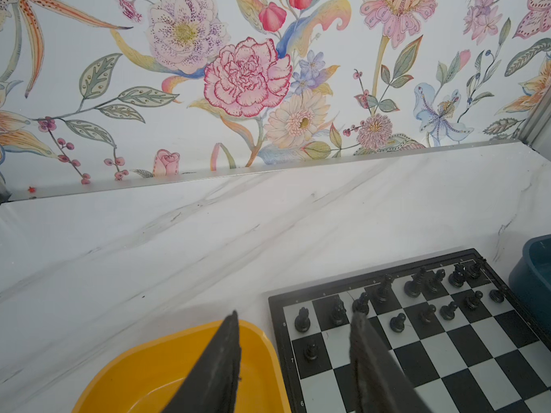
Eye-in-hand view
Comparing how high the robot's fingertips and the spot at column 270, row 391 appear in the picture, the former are higher.
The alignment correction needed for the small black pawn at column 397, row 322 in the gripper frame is 5in to the right and 7in down.
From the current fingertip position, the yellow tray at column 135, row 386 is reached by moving 6in to the left, 7in down and 3in forward.
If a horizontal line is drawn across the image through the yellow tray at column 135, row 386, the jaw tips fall above it.
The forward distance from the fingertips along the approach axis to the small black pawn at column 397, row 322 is 6in.
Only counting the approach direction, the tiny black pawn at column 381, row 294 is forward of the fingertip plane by 7in.
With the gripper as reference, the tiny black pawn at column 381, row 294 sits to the right.
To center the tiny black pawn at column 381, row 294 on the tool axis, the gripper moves 4in to the right and 7in down.
